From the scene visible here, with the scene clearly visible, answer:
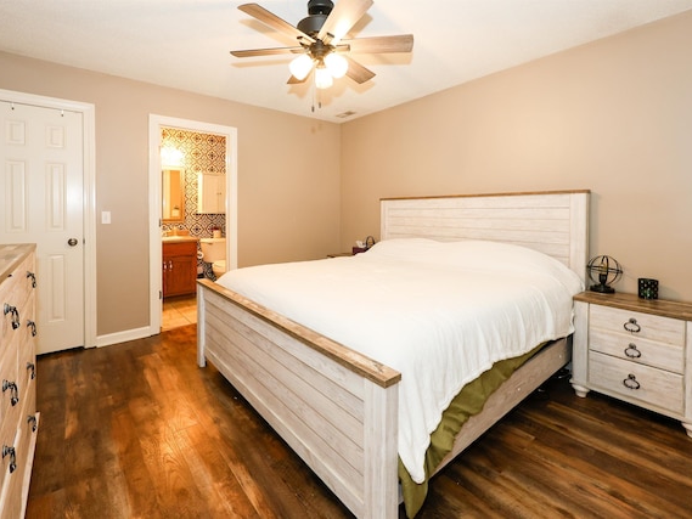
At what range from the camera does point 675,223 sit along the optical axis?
242cm

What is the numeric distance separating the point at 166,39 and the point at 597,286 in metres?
3.59

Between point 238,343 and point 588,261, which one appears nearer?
point 238,343

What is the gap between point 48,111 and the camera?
3.01 metres

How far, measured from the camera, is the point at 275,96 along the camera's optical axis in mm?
3890

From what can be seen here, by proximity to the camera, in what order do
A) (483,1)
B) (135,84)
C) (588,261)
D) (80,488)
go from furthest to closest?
1. (135,84)
2. (588,261)
3. (483,1)
4. (80,488)

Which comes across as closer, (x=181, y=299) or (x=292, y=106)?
(x=292, y=106)

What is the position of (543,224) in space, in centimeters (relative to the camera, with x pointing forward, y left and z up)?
(292, -154, 28)

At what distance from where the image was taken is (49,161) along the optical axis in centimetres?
303

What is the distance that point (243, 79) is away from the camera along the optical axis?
3415 millimetres

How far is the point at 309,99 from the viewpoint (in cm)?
401

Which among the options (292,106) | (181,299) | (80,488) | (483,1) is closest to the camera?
(80,488)

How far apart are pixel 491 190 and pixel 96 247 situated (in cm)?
364

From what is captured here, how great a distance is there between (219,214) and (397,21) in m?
4.49

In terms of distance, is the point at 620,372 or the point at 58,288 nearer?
the point at 620,372

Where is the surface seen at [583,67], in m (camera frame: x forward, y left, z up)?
(2.78, -1.76, 1.43)

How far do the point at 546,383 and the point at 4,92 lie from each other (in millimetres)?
4730

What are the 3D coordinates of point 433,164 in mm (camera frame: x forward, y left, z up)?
(3863, -910, 992)

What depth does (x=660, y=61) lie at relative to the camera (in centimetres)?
245

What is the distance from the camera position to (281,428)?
185 cm

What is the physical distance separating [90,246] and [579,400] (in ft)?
13.4

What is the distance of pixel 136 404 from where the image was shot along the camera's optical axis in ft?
7.64

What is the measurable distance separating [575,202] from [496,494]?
6.87 feet
